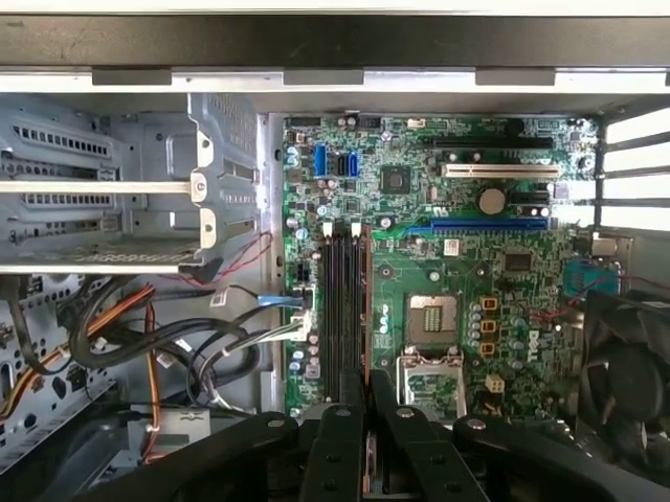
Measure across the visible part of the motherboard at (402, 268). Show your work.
Actual span ≈ 22.4 cm
Opposite edges: (286, 267), (565, 270)
Apparent span = sqrt((565 - 286)^2 + (270 - 267)^2) = 279 px
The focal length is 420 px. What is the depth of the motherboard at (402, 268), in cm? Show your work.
Depth = focal length * actual span / apparent span = 420 * 22.4 / 279 = 33.7 cm
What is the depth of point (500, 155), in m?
0.31
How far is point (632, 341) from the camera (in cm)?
23.9
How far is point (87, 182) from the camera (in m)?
0.18
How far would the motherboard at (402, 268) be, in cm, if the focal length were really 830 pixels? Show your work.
Depth = focal length * actual span / apparent span = 830 * 22.4 / 279 = 66.6 cm
